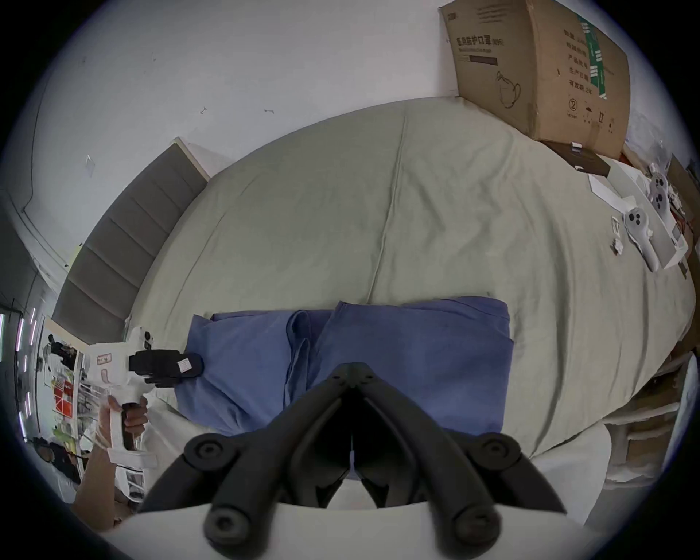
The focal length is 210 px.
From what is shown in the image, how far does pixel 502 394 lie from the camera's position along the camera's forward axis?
130 mm

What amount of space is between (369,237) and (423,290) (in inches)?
4.37

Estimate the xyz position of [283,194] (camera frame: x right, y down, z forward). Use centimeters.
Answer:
(-15.9, -20.5, 44.9)

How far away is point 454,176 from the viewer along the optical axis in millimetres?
304

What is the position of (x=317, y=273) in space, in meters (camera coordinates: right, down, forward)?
(-0.045, -0.010, 0.280)

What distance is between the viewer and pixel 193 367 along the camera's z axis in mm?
230

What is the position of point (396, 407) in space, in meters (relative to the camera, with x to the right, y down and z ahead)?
(0.016, 0.044, 0.062)

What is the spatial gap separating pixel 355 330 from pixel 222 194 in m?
0.780

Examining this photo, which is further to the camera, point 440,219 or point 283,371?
point 440,219

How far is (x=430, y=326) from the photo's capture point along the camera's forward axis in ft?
0.591

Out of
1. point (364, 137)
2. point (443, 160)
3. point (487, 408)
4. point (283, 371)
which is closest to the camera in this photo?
point (487, 408)

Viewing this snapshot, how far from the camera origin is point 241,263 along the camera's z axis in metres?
0.355

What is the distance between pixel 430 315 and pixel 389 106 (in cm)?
92.6

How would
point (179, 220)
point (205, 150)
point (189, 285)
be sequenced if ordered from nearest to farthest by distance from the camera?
1. point (189, 285)
2. point (179, 220)
3. point (205, 150)

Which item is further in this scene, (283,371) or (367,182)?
(367,182)

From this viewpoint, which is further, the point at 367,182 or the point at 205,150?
the point at 205,150

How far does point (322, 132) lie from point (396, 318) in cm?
78.9

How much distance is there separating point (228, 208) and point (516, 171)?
73.7 centimetres

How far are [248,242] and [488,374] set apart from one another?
0.436 metres

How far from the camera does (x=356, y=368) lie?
92 millimetres

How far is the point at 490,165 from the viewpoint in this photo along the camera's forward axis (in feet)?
0.972

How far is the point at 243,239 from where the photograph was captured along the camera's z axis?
0.399 meters

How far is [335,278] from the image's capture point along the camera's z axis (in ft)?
0.871
